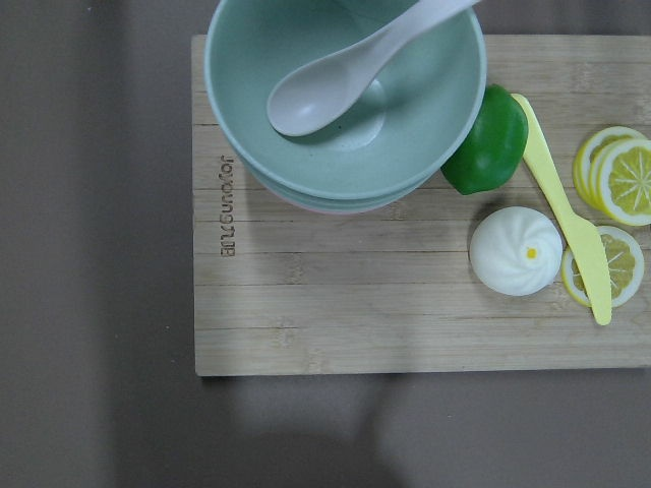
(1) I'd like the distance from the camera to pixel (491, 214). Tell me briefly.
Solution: About 318 mm.
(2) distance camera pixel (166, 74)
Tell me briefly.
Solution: 339 mm or so.
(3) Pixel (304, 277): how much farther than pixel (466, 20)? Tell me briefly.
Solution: Depth difference is 98 mm.
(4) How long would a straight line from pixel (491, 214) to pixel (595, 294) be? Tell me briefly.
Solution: Approximately 96 mm.
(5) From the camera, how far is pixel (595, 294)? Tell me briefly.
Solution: Close to 330 mm.
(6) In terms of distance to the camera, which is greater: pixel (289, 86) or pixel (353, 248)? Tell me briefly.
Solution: Pixel (353, 248) is further.
